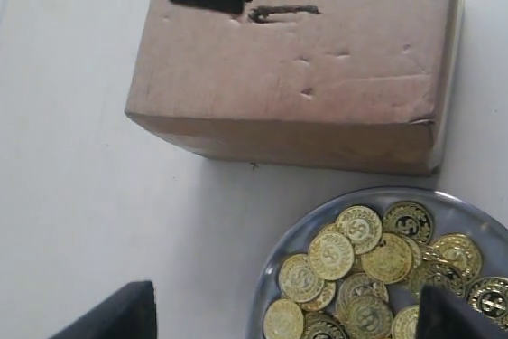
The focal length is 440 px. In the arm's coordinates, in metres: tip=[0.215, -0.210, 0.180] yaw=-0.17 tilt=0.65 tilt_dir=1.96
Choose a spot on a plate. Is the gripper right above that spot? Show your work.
Plate: pixel (272, 272)
Going straight down, the gripper lands at: (398, 294)
Offset right in the picture ≈ -0.091 m
Offset up in the picture ≈ 0.014 m
Picture right, in the arm's axes = (cos(yaw), sin(yaw)) = (cos(-0.17), sin(-0.17)) = (0.986, -0.169)
Picture up, in the arm's axes = (-sin(yaw), cos(yaw)) = (0.169, 0.986)
Move = offset right × picture right + offset up × picture up = -0.091 × (0.986, -0.169) + 0.014 × (0.169, 0.986) = (-0.087, 0.029) m
Target = tip + move = (0.215, -0.210) + (-0.087, 0.029) = (0.128, -0.181) m
Distance to move = √((-0.087)² + 0.029²) = 0.092 m
Lined up (within 0.02 m)? 0.092 ≥ 0.02, so no
